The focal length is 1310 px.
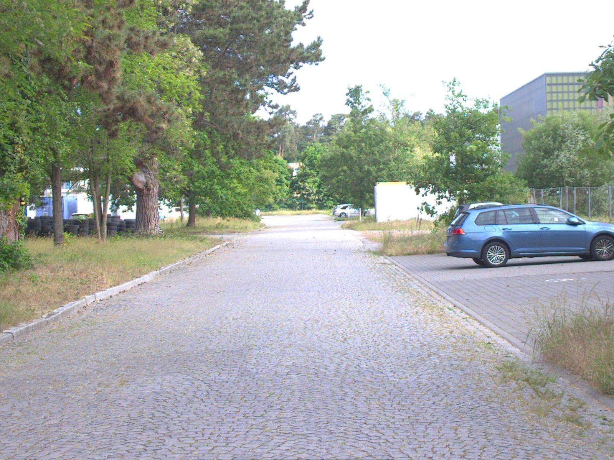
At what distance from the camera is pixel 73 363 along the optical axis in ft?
43.2

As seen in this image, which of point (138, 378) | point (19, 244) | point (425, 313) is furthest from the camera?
point (19, 244)

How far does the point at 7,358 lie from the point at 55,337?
2204 mm

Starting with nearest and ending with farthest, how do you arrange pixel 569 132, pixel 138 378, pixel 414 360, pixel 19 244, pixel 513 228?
pixel 138 378 → pixel 414 360 → pixel 19 244 → pixel 513 228 → pixel 569 132

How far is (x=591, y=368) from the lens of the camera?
36.4 feet

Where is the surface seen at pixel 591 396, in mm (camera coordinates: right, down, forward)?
(2325, 1351, 10736)

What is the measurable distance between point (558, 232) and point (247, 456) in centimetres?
2447

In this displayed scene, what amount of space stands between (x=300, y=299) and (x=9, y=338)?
246 inches

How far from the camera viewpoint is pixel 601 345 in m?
11.5

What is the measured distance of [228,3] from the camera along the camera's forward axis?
46376 mm

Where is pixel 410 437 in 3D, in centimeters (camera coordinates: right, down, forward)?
(67, 134, 853)

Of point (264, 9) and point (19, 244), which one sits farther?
point (264, 9)

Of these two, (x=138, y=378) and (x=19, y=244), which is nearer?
(x=138, y=378)

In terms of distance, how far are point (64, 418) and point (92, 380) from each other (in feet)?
7.07

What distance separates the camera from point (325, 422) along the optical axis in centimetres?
910

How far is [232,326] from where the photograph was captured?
1647 centimetres

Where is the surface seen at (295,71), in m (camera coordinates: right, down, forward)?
(-0.44, -6.19, 51.65)

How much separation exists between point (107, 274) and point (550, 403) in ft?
58.5

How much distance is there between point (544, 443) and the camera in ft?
27.3

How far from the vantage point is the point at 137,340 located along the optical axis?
15415 millimetres

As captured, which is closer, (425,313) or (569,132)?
(425,313)

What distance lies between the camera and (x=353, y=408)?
31.4 feet

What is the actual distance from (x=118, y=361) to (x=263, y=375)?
6.92 ft
